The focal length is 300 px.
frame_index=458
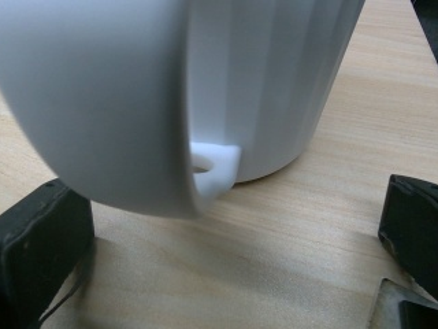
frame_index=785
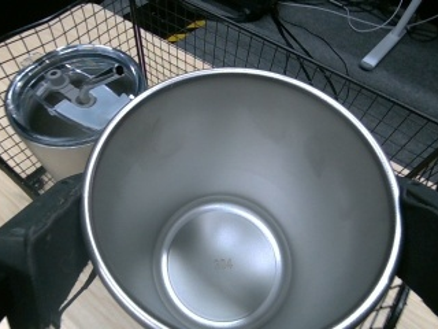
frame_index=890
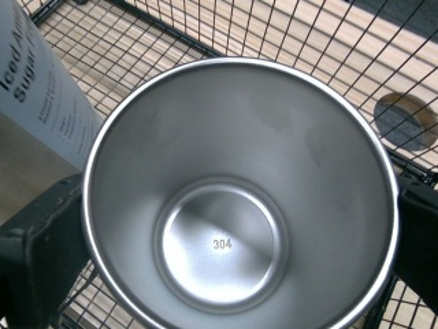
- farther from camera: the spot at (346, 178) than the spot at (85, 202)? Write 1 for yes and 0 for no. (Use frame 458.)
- 1
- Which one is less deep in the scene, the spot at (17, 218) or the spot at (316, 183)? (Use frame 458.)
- the spot at (17, 218)
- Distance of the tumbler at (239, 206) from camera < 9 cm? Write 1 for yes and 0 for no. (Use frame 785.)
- 0
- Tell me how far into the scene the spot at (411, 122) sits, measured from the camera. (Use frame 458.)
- approximately 13.9 cm
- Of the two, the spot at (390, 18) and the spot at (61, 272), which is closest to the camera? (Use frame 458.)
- the spot at (61, 272)
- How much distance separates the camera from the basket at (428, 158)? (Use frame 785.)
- approximately 23.0 cm
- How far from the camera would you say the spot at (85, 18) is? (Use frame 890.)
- approximately 24.1 cm
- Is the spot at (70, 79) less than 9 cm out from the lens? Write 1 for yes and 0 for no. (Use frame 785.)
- 0
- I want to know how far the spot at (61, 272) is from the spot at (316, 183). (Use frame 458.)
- approximately 9.0 cm
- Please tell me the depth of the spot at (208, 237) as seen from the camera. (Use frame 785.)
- approximately 12.1 cm
